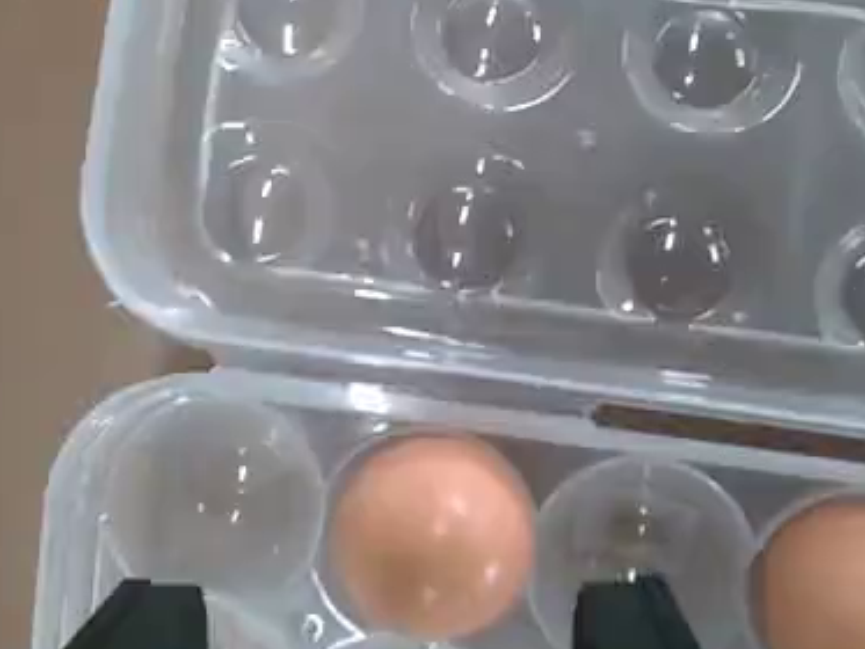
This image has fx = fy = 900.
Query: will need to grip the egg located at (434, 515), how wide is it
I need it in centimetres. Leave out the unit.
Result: 4.1
